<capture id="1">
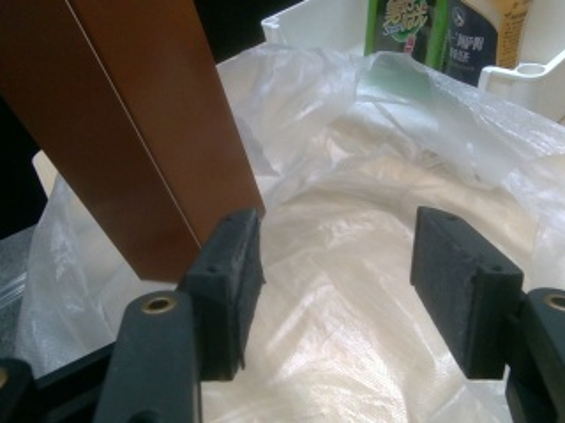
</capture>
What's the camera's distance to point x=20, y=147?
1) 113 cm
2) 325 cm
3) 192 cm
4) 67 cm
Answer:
1
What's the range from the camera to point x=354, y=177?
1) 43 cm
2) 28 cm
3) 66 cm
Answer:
2
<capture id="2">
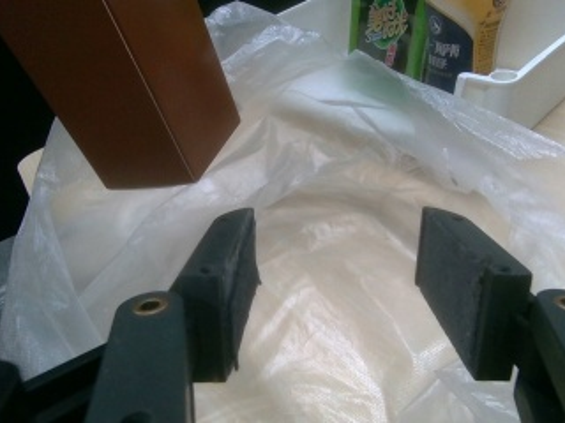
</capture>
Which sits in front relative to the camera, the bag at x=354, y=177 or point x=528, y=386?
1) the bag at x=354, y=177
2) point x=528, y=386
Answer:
2
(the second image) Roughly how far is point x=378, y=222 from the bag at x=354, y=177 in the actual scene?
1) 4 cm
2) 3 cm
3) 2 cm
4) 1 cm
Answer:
1
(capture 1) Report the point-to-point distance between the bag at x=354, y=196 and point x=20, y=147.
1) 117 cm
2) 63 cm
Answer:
1
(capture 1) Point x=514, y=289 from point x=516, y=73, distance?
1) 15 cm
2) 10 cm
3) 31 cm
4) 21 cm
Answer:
4
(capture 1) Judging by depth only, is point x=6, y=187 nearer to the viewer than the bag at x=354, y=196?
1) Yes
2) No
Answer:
2
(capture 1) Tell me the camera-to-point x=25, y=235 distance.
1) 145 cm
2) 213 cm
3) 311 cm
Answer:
1
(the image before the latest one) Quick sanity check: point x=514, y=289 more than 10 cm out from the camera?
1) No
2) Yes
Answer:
1
